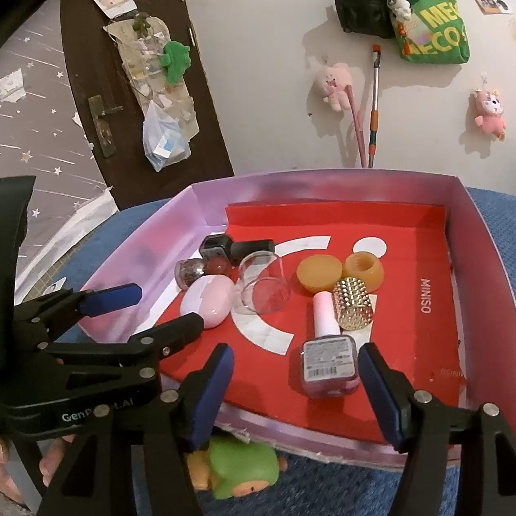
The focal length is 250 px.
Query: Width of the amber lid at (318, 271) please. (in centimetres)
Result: Approx. 3.8 centimetres.
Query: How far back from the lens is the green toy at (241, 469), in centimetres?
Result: Approx. 9.2 centimetres.
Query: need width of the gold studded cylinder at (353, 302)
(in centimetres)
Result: Approx. 2.6 centimetres.
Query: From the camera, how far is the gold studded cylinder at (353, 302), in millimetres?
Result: Approx. 169 millimetres.
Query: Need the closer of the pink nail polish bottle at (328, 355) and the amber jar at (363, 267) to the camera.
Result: The pink nail polish bottle.
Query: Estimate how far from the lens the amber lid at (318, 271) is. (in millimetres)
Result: Approx. 206 millimetres.
